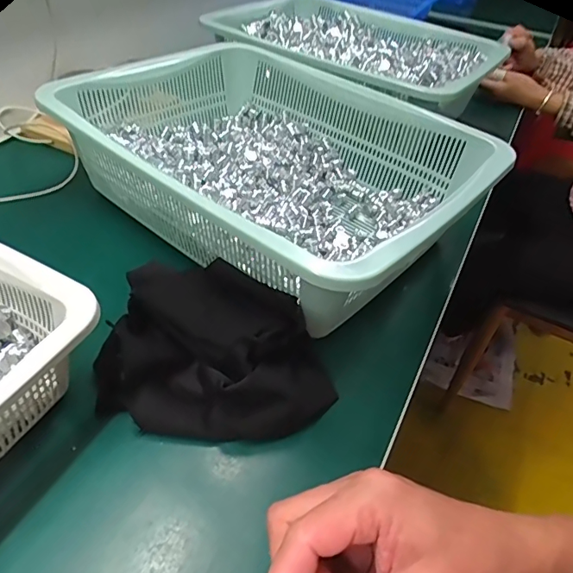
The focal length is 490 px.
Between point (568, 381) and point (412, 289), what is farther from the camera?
point (568, 381)

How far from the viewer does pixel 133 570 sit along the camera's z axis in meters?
0.302

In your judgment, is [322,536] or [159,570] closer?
[322,536]

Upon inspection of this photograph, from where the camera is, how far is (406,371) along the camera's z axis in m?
0.512

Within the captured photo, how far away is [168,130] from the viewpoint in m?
0.653

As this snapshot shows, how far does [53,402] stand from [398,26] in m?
0.966

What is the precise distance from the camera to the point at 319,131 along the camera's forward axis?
670 millimetres

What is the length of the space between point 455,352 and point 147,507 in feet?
4.250

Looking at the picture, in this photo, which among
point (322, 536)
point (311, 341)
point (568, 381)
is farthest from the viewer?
point (568, 381)

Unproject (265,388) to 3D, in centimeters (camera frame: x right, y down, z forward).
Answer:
(-1.5, 7.4, 35.4)

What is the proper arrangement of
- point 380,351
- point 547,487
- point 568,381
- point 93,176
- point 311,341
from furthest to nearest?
point 568,381, point 547,487, point 93,176, point 380,351, point 311,341

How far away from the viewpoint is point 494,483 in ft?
4.506

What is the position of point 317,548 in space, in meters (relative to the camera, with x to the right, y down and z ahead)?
(0.015, 0.126, 0.237)

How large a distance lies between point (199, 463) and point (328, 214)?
33.0 cm

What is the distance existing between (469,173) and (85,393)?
0.443 metres

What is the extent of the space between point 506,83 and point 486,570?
1006 millimetres

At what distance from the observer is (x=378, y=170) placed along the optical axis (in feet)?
2.075

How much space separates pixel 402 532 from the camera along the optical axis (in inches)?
9.22

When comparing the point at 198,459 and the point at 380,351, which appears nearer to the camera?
the point at 198,459

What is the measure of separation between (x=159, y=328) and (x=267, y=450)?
127mm

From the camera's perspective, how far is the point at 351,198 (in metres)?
0.627

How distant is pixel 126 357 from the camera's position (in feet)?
1.155

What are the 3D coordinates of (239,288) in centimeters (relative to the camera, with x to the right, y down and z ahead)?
(-3.7, 0.2, 38.7)
